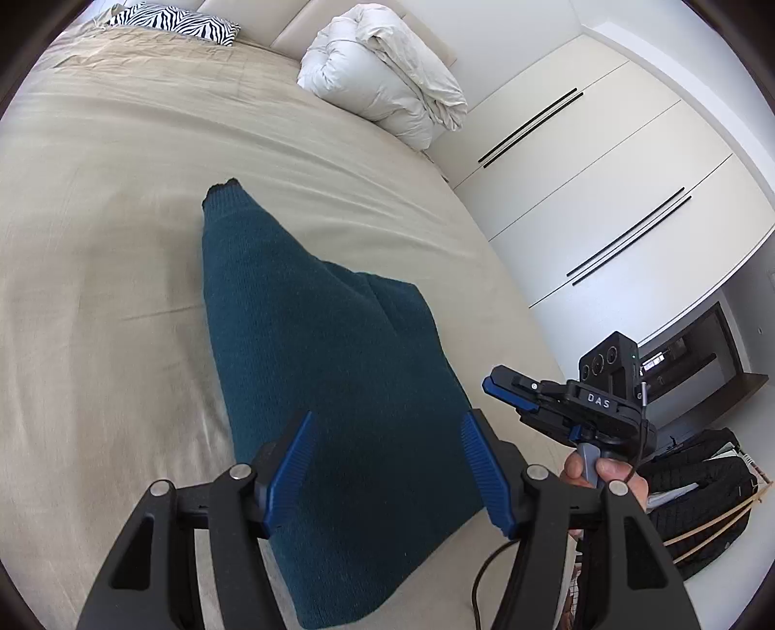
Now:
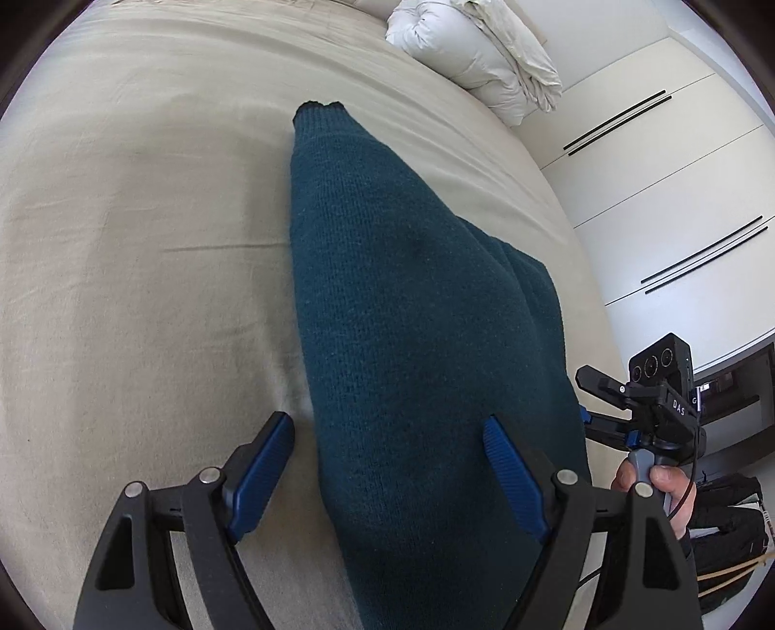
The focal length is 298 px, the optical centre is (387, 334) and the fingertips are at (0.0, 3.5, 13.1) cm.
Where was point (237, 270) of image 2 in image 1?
[166, 328]
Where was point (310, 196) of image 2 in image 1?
[213, 268]
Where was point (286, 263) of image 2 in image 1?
[197, 320]
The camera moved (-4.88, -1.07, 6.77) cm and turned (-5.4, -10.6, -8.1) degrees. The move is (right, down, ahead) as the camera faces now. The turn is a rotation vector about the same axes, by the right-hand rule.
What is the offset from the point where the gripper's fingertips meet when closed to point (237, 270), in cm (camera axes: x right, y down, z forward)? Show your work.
Match in image 1: (166, 328)
Lens distortion: too large to triangulate
Estimated depth: about 12.0 cm
Right of the camera: about -6.8 cm
Down from the camera: about -2.9 cm
From the fingertips = (right, down, depth) - fingertips = (-6.8, -2.9, 12.0) - (0.0, 3.5, 13.1) = (-6.8, -6.4, -1.1) cm
Would the fingertips close on that exact spot? no
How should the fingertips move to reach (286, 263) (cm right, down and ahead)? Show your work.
Match in image 1: (197, 320)
Lens distortion: too large to triangulate
Estimated depth: about 13.8 cm
Right of the camera: about -5.0 cm
Down from the camera: about -3.5 cm
From the fingertips = (right, down, depth) - fingertips = (-5.0, -3.5, 13.8) - (0.0, 3.5, 13.1) = (-5.0, -7.0, 0.7) cm
Would the fingertips close on that exact spot? no
